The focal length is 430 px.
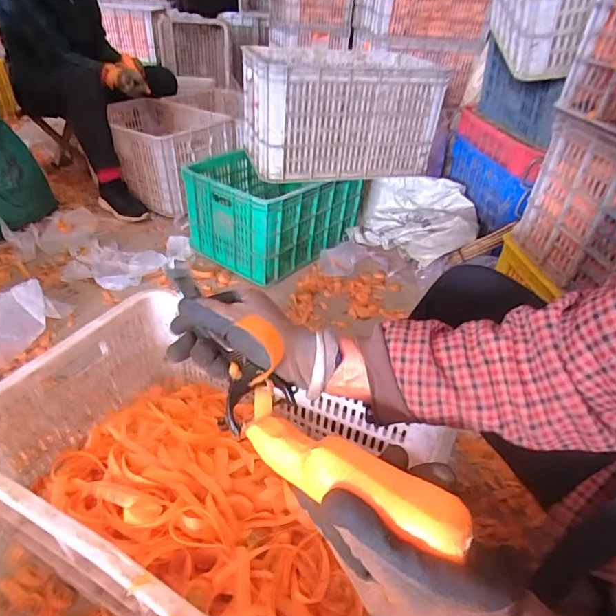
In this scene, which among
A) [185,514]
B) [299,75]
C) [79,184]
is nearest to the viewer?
[185,514]

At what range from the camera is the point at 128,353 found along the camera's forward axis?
70.6 cm

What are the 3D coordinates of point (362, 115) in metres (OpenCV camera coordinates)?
(0.141, -0.498, 1.109)

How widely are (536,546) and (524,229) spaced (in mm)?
582

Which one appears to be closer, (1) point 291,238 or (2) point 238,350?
(2) point 238,350

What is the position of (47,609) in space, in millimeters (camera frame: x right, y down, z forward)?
(-353, 408, 576)

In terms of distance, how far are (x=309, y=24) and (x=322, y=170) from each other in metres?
1.29

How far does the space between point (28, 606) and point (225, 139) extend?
1.42 m

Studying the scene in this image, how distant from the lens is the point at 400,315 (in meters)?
1.17

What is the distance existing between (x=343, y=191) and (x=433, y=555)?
1.17 m

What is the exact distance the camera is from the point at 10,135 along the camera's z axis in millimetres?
1304

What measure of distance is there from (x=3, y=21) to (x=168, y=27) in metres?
0.99

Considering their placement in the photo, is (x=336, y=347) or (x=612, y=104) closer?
(x=336, y=347)

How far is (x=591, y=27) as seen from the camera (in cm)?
68.9

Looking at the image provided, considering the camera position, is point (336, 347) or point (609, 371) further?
point (336, 347)

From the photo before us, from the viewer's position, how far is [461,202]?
145.0cm

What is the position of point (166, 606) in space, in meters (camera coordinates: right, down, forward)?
(-0.119, 0.251, 0.359)

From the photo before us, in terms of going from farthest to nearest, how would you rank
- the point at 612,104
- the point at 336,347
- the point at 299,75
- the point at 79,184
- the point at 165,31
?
the point at 165,31
the point at 79,184
the point at 299,75
the point at 612,104
the point at 336,347

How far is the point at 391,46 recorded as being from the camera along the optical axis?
1.81m

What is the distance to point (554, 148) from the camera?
792 mm

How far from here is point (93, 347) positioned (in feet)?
2.09

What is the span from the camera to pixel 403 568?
238 mm

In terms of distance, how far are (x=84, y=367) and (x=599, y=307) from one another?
0.64 metres
